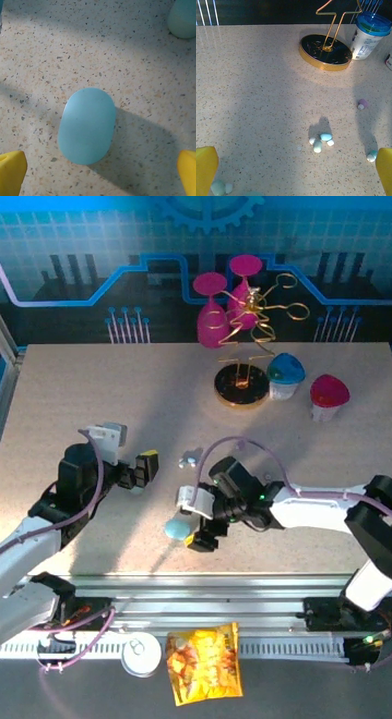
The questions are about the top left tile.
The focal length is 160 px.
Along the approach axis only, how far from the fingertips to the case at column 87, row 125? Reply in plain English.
Looking down the gripper's axis, the fingertips are behind the case at column 87, row 125 by 2.6 cm.
